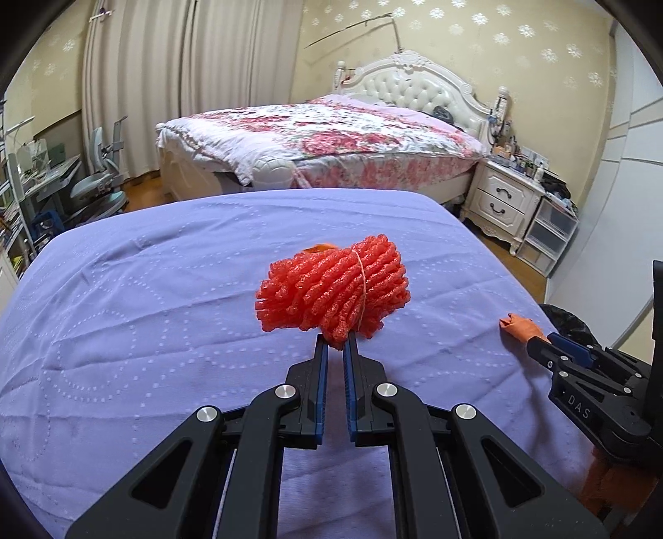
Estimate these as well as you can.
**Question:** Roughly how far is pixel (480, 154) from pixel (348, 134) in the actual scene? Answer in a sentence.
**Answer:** The distance separating pixel (480, 154) and pixel (348, 134) is roughly 1114 millimetres.

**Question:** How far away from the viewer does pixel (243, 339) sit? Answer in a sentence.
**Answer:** From where the picture was taken, pixel (243, 339) is about 179 millimetres away.

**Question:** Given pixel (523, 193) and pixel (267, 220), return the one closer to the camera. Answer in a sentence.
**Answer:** Of pixel (523, 193) and pixel (267, 220), the one in front from the camera's view is pixel (267, 220).

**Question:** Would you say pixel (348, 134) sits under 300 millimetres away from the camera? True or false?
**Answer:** False.

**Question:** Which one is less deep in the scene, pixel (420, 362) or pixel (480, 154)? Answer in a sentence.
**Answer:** Checking pixel (420, 362) against pixel (480, 154), the one with less depth is pixel (420, 362).

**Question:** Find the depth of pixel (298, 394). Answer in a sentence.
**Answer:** The depth of pixel (298, 394) is 73 millimetres.

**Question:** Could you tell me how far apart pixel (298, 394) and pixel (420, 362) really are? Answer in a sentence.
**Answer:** Going straight from pixel (298, 394) to pixel (420, 362) covers 133 millimetres.

